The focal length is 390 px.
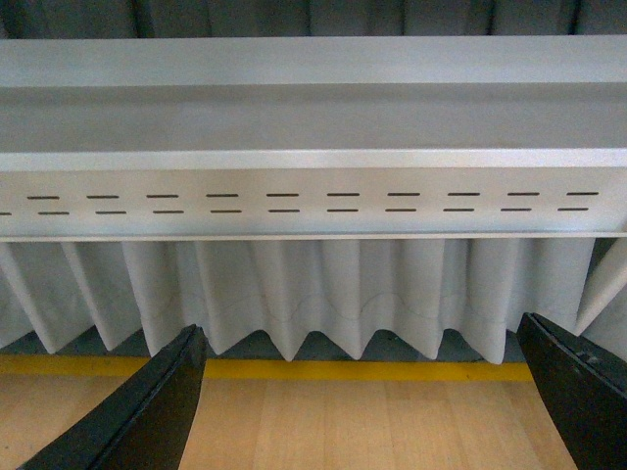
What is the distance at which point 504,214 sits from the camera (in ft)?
2.125

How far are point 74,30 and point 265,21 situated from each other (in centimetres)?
25.9

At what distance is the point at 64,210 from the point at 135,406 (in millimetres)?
693

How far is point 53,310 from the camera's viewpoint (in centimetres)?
74.4

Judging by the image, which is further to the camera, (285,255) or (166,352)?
(285,255)

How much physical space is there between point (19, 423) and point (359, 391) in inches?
25.92

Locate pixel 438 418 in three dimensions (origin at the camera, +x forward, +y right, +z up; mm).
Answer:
(720, 231, -332)

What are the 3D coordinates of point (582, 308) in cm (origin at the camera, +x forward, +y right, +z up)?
(66.8, 46.4, -12.0)

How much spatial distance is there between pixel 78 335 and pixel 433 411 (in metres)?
0.740

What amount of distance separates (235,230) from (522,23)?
51.6 cm

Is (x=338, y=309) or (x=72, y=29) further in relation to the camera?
(x=338, y=309)

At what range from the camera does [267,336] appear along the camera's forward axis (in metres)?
0.824

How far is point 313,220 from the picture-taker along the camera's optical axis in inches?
26.28

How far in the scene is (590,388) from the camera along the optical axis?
2.97 inches

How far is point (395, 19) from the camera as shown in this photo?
51.5cm

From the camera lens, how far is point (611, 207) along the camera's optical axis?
628 mm

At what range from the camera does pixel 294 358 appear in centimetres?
82.5

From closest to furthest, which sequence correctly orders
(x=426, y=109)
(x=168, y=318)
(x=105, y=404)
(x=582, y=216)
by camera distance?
(x=105, y=404), (x=426, y=109), (x=582, y=216), (x=168, y=318)

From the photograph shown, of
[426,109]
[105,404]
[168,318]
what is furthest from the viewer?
[168,318]

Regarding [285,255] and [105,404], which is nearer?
[105,404]

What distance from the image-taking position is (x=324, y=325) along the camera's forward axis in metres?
0.782

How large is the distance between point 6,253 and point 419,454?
818mm

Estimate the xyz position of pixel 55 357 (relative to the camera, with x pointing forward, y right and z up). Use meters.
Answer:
(0.855, -0.572, -0.262)
